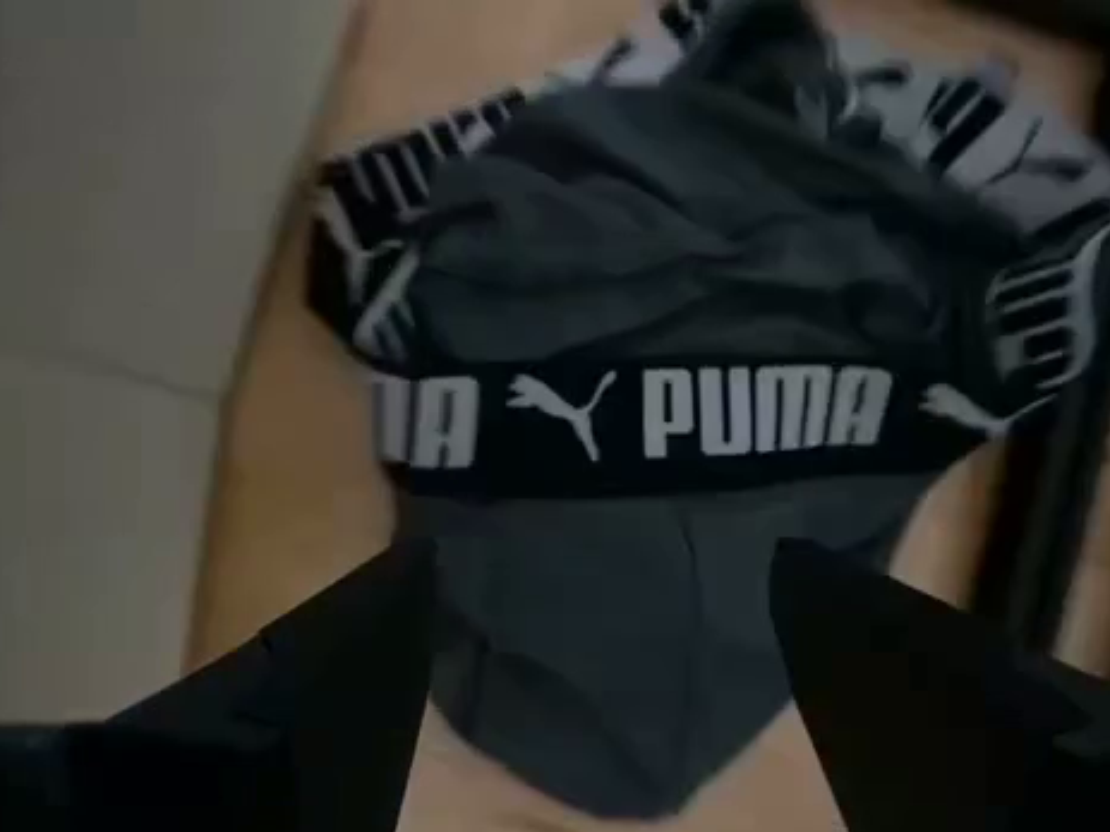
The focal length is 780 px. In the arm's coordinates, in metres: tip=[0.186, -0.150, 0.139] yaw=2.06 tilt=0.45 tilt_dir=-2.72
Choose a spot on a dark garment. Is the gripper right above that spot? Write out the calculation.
Dark garment: pixel (682, 456)
Where the gripper would land: (552, 533)
Gap right in the image ~ 0.039 m
Gap up in the image ~ 0.024 m
Image right, in the arm's axes = (cos(yaw), sin(yaw)) = (cos(2.06), sin(2.06)) = (-0.470, 0.883)
Image up, in the arm's axes = (-sin(yaw), cos(yaw)) = (-0.883, -0.470)
Move = gap right * image right + gap up * image up = 0.039 * (-0.470, 0.883) + 0.024 * (-0.883, -0.470) = (-0.040, 0.023) m
Target = tip + move = (0.186, -0.150) + (-0.040, 0.023) = (0.146, -0.127) m
Length of the move = sqrt((-0.040)**2 + 0.023**2) = 0.046 m
Lined up (within 0.02 m)? 0.046 >= 0.02, so no
